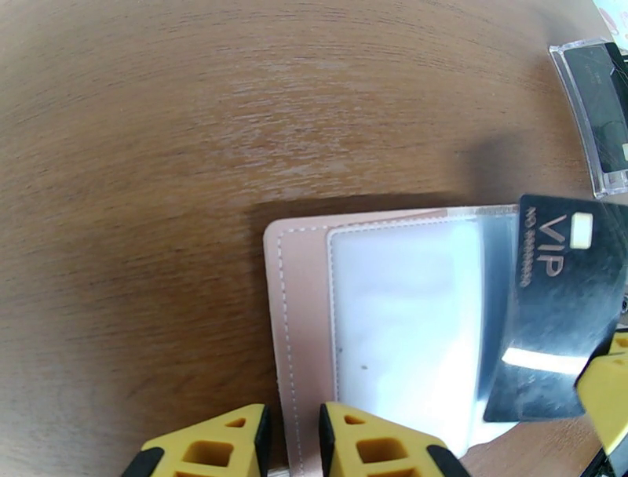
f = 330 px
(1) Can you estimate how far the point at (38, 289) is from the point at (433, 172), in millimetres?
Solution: 129
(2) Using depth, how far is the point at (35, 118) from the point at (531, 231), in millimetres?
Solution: 158
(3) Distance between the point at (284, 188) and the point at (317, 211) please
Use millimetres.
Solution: 11
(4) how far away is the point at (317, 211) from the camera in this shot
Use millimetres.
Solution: 91
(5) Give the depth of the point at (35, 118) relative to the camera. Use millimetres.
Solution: 69
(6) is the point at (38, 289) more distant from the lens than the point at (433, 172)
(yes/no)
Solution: No
